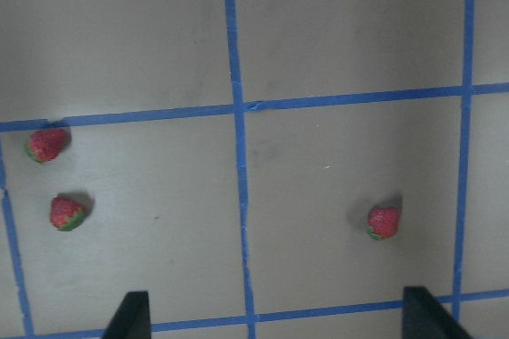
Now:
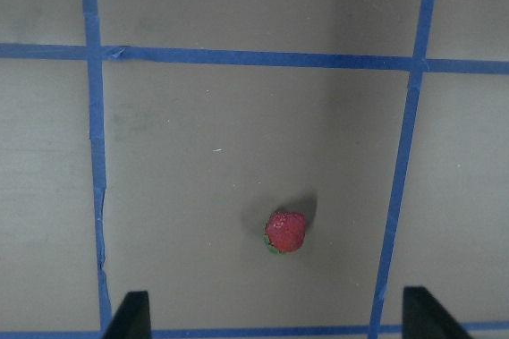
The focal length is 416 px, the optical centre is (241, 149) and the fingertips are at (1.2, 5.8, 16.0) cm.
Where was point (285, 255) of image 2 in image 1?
[384, 240]
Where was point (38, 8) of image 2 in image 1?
[201, 82]
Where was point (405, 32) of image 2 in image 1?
[454, 69]
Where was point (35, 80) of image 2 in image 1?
[199, 131]
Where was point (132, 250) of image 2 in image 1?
[267, 249]
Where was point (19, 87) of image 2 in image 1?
[188, 137]
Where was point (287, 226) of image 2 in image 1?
[386, 218]
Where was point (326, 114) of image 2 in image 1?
[403, 132]
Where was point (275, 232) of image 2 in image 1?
[376, 223]
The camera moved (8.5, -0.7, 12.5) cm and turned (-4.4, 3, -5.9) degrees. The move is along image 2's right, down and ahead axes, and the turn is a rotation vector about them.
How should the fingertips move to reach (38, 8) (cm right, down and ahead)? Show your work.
In image 1: (201, 82)
Lens distortion: small
With the camera's turn undone = (201, 82) rotated by (4.4, -3, 5.9) degrees = (187, 43)
Shift in x = 187 - 38 = 149 px
Pixels from centre = 187 - 241 = -54 px
Depth = (focal length * move right - pixels from centre * move ahead) / shift = (416 * 8.5 - (-54) * 12.5) / 149 = (3536 - (-675)) / 149 = 4211 / 149 = 28.3 cm
Right of the camera = (x - centre x) * depth / focal length = (38 - 241) * 28.3 / 416 = -13.8 cm
Down from the camera = (y - centre y) * depth / focal length = (8 - 149) * 28.3 / 416 = -9.6 cm
From the fingertips = (right, down, depth) - fingertips = (-13.8, -9.6, 28.3) - (1.2, 5.8, 16.0) = (-15.0, -15.4, 12.3) cm
If I closed now, would that point be between the fingertips? no
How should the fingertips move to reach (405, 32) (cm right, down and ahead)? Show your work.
In image 1: (454, 69)
Lens distortion: small
With the camera's turn undone = (454, 69) rotated by (4.4, -3, 5.9) degrees = (439, 59)
Shift in x = 439 - 405 = 34 px
Pixels from centre = 439 - 241 = 198 px
Depth = (focal length * move right - pixels from centre * move ahead) / shift = (416 * 8.5 - 198 * 12.5) / 34 = (3536 - 2475) / 34 = 1061 / 34 = 31.2 cm
Right of the camera = (x - centre x) * depth / focal length = (405 - 241) * 31.2 / 416 = 12.3 cm
Down from the camera = (y - centre y) * depth / focal length = (32 - 149) * 31.2 / 416 = -8.8 cm
From the fingertips = (right, down, depth) - fingertips = (12.3, -8.8, 31.2) - (1.2, 5.8, 16.0) = (11.1, -14.6, 15.2) cm
If I closed now, would that point be between the fingertips? no
